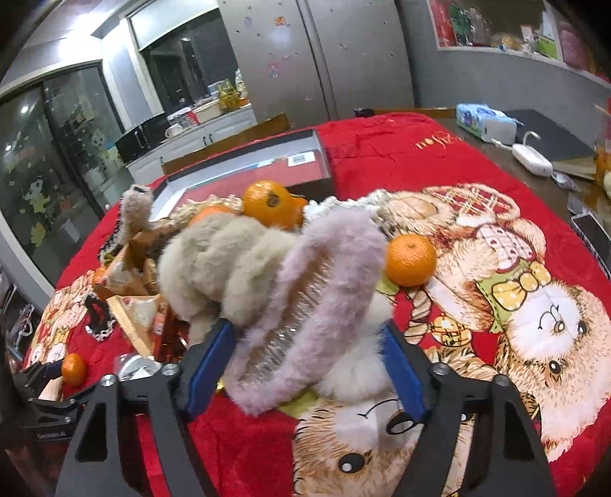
- relative depth the grey fridge at pixel (313, 57) wrt the open grey box at pixel (244, 168): 49 centimeters
- the lilac fuzzy hair clip at pixel (321, 298) observed depth: 9 centimeters
- camera-to-beige fluffy clip at pixel (218, 272) distance: 11 centimeters
- nearer to lens (point (260, 162) / point (345, 65)): Point (260, 162)
- which nearer point (134, 134) vs point (174, 114): Point (134, 134)
